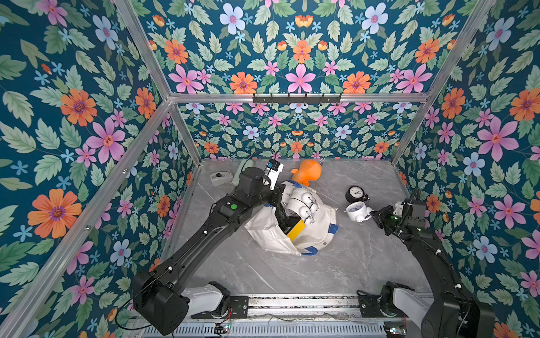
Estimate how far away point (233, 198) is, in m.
0.582
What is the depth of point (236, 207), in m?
0.530
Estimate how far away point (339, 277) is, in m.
0.829
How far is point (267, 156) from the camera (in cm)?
125.8
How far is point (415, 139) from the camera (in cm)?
108.7
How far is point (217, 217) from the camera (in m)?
0.505
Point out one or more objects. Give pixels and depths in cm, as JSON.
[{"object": "small white grey device", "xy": [216, 179], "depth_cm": 109.2}]
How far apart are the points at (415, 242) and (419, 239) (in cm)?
1.2
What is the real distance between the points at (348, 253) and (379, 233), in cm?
18.6
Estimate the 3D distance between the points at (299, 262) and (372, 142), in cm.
77.0
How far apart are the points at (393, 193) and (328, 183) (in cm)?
33.9
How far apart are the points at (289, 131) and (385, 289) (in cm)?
82.3
